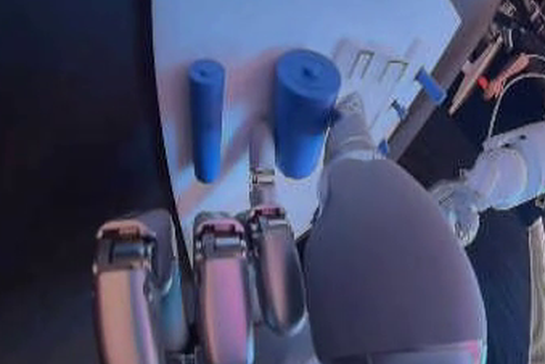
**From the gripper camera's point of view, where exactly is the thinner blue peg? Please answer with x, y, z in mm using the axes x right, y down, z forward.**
(-39, -23, 80)

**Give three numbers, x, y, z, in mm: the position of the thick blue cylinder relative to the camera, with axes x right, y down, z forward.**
(-1, -32, 105)

